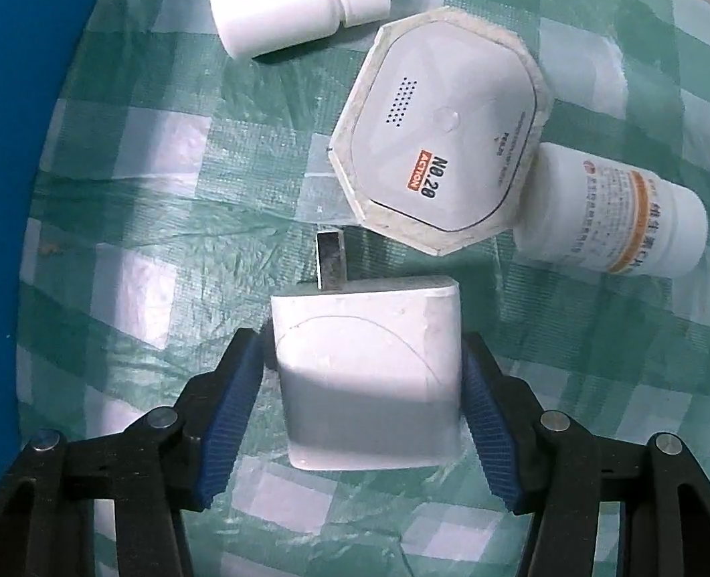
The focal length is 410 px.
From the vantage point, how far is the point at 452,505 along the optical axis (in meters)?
0.14

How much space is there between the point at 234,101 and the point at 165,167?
3.2cm

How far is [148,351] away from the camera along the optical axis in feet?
0.44

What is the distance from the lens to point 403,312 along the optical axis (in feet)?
0.32

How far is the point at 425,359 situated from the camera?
100 millimetres

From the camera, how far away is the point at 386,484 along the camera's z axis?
0.14 meters

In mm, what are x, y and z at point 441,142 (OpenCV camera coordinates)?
(22, -36, 97)

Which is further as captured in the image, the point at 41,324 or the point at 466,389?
the point at 41,324

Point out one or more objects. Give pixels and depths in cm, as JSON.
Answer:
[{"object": "white charger", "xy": [367, 371], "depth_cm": 10.1}]

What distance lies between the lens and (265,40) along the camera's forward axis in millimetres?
98

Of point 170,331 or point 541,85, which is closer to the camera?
point 541,85

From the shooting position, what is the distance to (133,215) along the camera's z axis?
12.6cm

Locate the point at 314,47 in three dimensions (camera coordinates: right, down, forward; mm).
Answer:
(-13, -75, 114)

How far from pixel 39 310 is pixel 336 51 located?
15.2cm

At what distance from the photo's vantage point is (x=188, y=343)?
131 mm

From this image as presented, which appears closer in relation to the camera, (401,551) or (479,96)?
(479,96)

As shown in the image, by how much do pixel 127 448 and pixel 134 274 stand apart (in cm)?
7.8

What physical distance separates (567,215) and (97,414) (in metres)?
0.18
